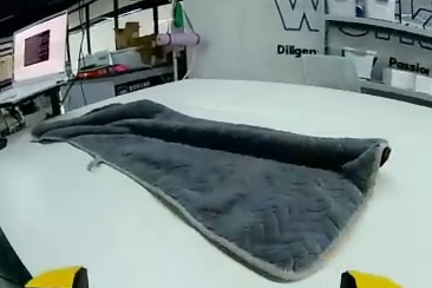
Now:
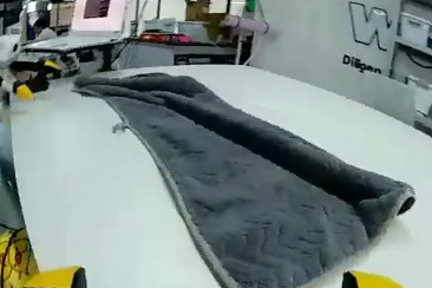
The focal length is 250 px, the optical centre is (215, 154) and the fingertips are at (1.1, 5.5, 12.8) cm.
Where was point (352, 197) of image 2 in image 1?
[334, 164]
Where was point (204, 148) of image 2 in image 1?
[186, 161]
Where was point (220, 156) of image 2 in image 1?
[203, 164]
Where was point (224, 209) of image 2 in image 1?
[230, 207]
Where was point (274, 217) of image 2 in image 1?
[278, 200]
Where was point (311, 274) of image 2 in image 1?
[331, 236]
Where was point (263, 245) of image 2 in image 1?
[279, 226]
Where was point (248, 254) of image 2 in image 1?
[270, 237]
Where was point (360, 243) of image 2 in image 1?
[358, 199]
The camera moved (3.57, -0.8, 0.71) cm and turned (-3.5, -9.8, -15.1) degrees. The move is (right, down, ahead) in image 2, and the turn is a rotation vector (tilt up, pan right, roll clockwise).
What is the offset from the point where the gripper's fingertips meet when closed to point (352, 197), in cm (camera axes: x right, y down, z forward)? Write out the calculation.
Match in image 1: (334, 164)
Lens distortion: too large to triangulate
Estimated depth: about 28.0 cm
Right of the camera: about 17.3 cm
Down from the camera: about 5.4 cm
Offset = (right, down, depth) - fingertips = (17.3, 5.4, 28.0) - (1.1, 5.5, 12.8) = (16.2, -0.1, 15.2) cm
Would closing now pinch that exact spot? no
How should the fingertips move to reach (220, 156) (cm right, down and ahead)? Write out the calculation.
Match in image 1: (203, 164)
Lens distortion: small
Without the rotation = (203, 164) rotated by (3.5, 9.8, 15.1) degrees = (245, 151)
Shift in x = 245 - 220 = 25 px
Pixels from centre = 245 - 215 = 30 px
Depth = (focal length * move right - pixels from centre * move ahead) / shift = (250 * 3.57 - 30 * 0.71) / 25 = (892.5 - 21.3) / 25 = 871.2 / 25 = 34.8 cm
Right of the camera = (x - centre x) * depth / focal length = (220 - 215) * 34.8 / 250 = 0.7 cm
Down from the camera = (y - centre y) * depth / focal length = (156 - 154) * 34.8 / 250 = 0.3 cm
Offset = (right, down, depth) - fingertips = (0.7, 0.3, 34.8) - (1.1, 5.5, 12.8) = (-0.4, -5.2, 22.0) cm
Would closing now pinch that exact spot? no
